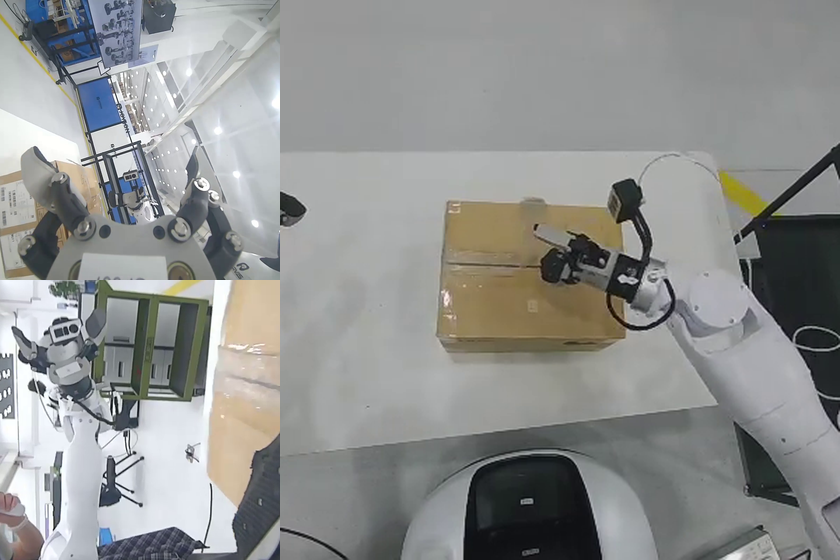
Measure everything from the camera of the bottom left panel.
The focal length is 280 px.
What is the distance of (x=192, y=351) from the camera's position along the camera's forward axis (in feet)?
5.733

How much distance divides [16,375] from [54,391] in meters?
5.951

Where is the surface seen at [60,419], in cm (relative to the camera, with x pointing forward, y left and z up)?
(54.3, 16.1, -0.3)

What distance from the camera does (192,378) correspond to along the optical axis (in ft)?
5.945

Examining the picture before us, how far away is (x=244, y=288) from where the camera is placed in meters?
0.251

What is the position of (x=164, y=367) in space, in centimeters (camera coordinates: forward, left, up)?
(211.1, -15.8, 38.1)

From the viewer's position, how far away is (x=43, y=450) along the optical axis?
19.296ft

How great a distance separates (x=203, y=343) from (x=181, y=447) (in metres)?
0.801

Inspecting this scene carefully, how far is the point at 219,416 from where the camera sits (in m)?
0.298

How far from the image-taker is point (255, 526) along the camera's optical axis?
8.4cm

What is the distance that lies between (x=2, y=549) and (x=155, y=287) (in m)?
3.175

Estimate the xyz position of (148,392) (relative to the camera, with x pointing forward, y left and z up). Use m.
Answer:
(1.914, -0.040, 0.172)

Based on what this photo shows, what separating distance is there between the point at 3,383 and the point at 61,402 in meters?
6.114

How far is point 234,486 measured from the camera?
10.73 inches

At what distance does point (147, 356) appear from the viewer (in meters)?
1.719

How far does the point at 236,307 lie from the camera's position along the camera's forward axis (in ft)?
0.867
